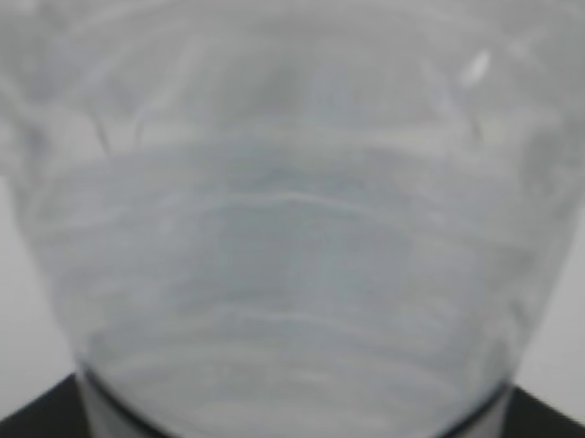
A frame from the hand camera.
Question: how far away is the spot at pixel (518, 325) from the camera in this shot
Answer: 28.4 cm

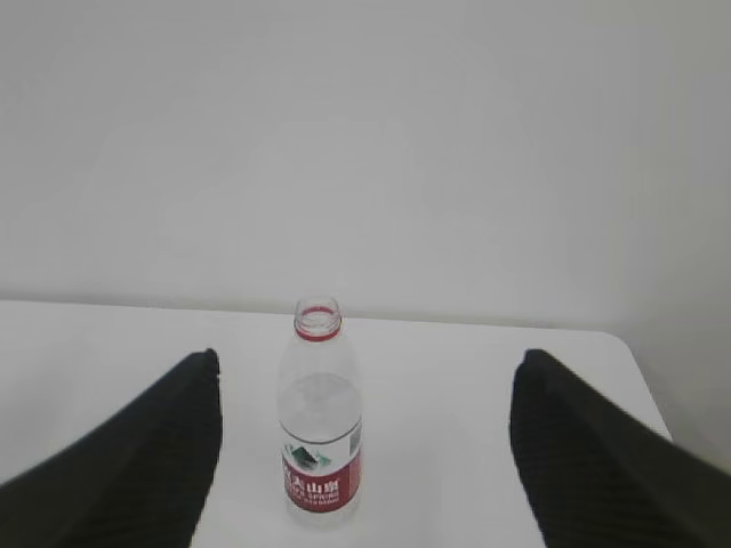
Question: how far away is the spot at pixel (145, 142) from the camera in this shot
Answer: 56.7 cm

